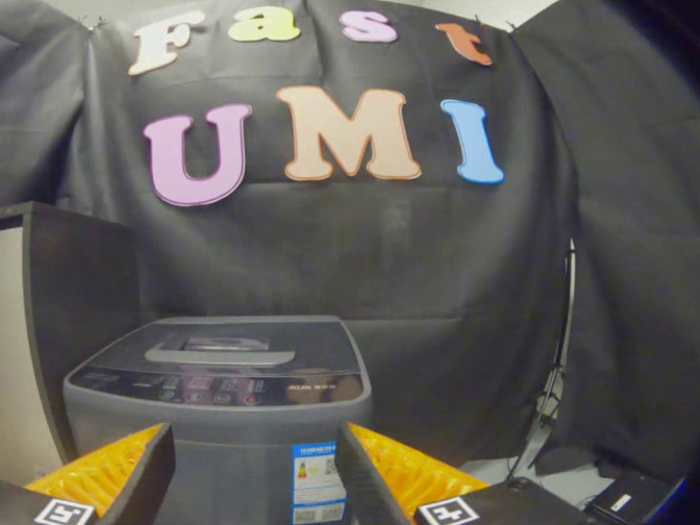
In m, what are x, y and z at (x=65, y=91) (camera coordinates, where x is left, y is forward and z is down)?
(0.772, 0.619, -0.635)

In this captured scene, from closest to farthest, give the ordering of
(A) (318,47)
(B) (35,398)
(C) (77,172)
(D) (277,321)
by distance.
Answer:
(B) (35,398) < (D) (277,321) < (C) (77,172) < (A) (318,47)

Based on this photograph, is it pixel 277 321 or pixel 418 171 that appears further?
pixel 418 171

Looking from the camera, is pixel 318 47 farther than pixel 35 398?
Yes

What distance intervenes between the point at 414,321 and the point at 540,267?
0.425 meters

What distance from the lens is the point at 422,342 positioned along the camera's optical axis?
2.667ft

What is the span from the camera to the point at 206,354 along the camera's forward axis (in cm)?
40.7

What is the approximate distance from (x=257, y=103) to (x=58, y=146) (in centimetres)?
57.5

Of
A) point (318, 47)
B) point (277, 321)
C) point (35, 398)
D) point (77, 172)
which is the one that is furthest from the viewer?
point (318, 47)

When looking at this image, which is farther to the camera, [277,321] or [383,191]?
[383,191]

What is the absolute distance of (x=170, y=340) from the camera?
46.2 cm

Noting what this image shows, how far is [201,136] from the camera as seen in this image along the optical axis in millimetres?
745

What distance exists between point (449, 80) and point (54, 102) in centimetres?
113.6

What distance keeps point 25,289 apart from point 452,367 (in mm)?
901

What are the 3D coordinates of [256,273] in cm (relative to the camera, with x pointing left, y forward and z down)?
(21.6, 77.4, 2.8)

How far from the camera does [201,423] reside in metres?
0.278

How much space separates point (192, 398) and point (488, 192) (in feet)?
2.803

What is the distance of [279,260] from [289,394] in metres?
0.489

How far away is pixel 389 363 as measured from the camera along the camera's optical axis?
31.58 inches

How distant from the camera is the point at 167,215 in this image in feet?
2.483

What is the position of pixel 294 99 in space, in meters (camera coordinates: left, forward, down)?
(0.109, 0.743, -0.460)

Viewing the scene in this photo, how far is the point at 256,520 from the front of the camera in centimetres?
28.4

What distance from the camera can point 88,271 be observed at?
0.384 meters
